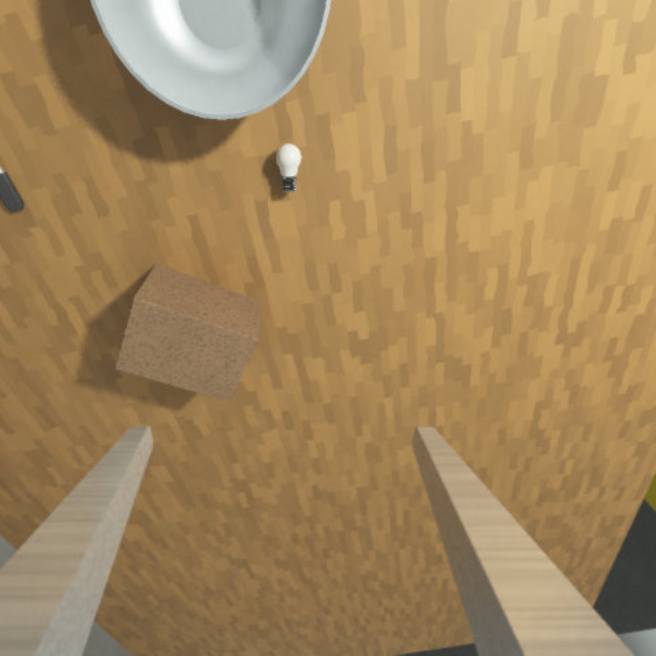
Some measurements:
required lateral move for the plug @ column 4, row 189: left
the box @ column 189, row 334 lateral displacement from the fingertips (centimetres): left 9
pixel column 299, row 119 left or right of hand: right
pixel column 48, row 18 horizontal side vs hand: left
tool tip to the bulb @ column 289, row 166 (centimetres): 30
pixel column 510, row 126 along-axis offset from the jaw tips (centimetres): 33
end effector lateral offset to pixel column 510, row 126 (centimetres): right 21
Own-frame vertical TCP shift toward pixel column 510, row 126: up
